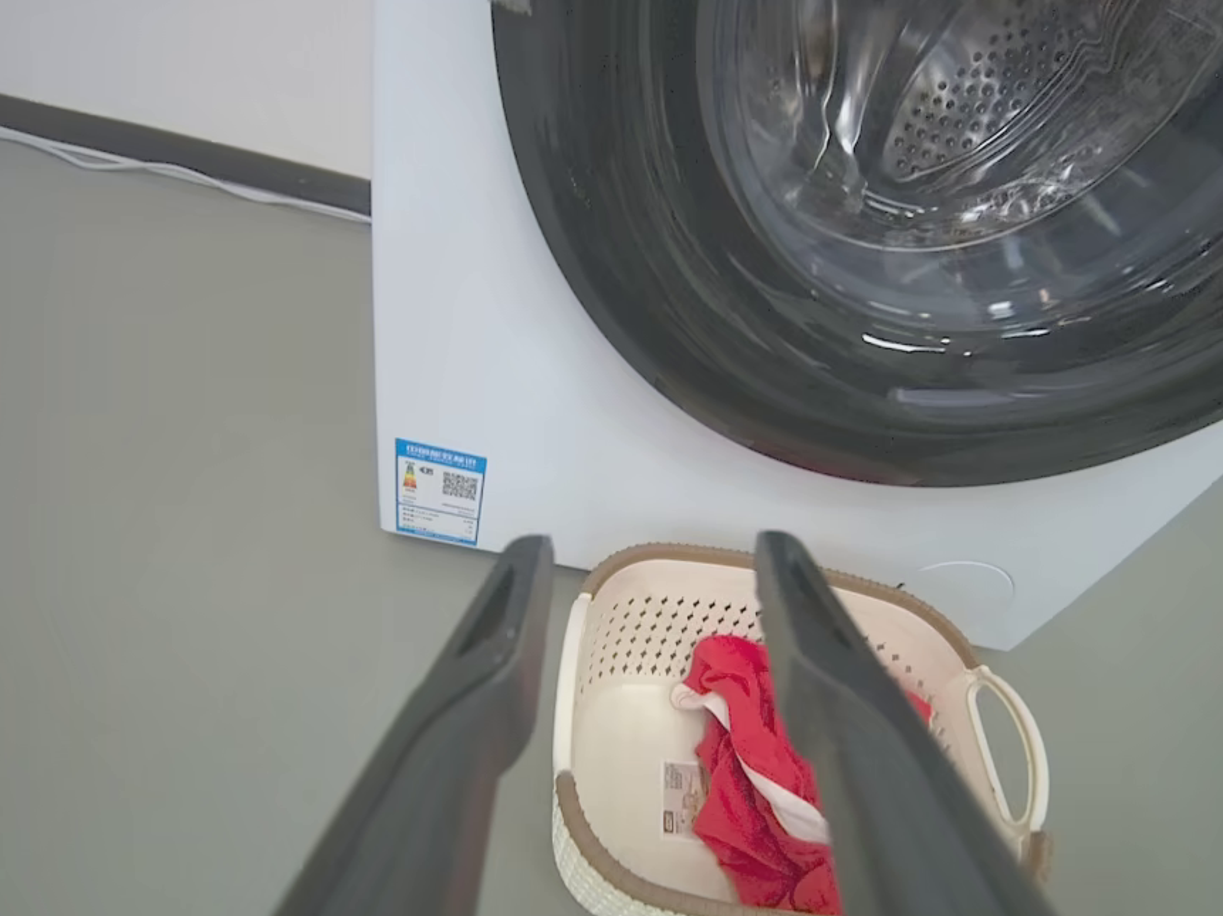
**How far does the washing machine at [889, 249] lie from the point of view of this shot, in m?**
That's 0.436 m.

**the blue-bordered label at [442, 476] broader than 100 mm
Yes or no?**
No.

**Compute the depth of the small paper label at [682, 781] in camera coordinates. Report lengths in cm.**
About 53.5 cm.

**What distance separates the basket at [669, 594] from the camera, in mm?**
Estimated at 533 mm.

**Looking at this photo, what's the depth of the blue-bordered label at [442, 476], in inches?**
That's 22.3 in.

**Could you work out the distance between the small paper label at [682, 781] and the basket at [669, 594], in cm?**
Approximately 14.7 cm.

